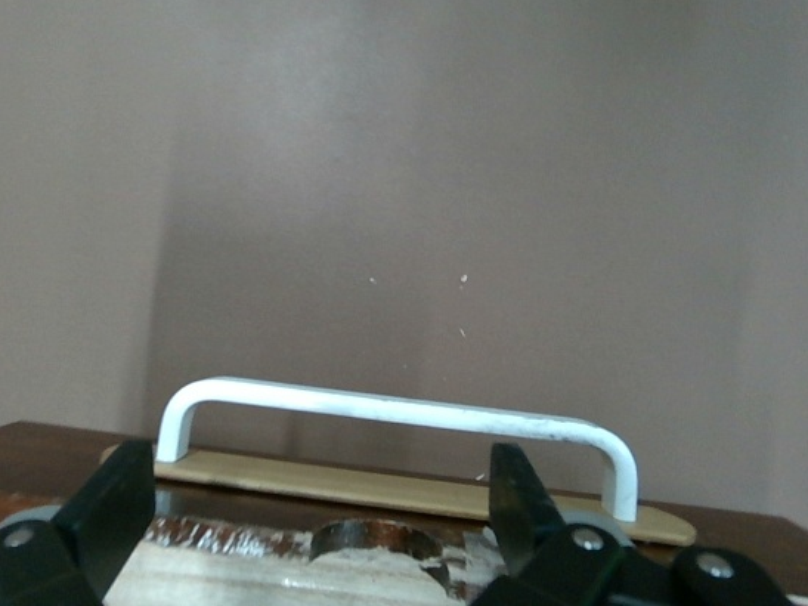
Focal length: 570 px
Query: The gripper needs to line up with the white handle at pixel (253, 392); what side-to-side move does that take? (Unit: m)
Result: left: 0.026 metres
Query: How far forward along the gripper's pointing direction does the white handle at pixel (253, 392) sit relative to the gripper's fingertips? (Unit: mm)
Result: 38 millimetres
